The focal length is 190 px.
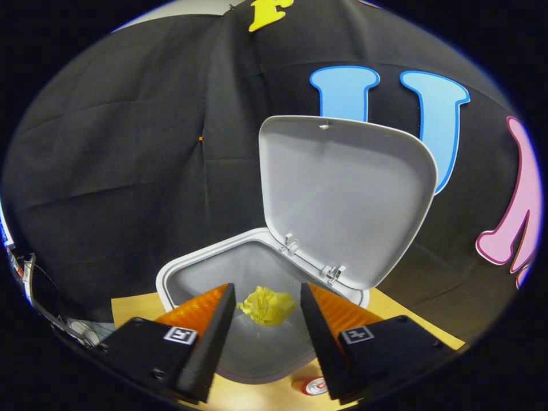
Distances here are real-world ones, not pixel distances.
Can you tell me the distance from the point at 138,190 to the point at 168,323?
895 mm

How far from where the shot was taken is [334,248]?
0.697 feet

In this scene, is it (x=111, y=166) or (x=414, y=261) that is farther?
(x=111, y=166)

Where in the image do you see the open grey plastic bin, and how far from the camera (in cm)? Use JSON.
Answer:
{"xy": [181, 274], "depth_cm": 22.1}

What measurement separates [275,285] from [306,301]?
231mm

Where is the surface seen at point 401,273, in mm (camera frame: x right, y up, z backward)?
(334, -194, -361)

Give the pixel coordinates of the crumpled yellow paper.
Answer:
(266, 305)

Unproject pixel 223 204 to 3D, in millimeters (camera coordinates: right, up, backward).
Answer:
(-252, 9, -889)

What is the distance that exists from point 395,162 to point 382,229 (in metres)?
0.071

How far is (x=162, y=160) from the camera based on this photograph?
68.7 cm

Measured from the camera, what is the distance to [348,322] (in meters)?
0.077

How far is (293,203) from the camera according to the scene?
0.248 m

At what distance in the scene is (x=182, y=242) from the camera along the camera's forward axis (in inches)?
37.63

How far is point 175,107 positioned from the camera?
0.603 meters

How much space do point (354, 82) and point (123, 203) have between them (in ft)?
3.381

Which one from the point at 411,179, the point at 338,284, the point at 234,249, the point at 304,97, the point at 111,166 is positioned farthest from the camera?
the point at 111,166

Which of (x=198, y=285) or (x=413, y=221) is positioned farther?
(x=198, y=285)

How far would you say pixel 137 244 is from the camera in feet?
2.605

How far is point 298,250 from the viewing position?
0.885 ft
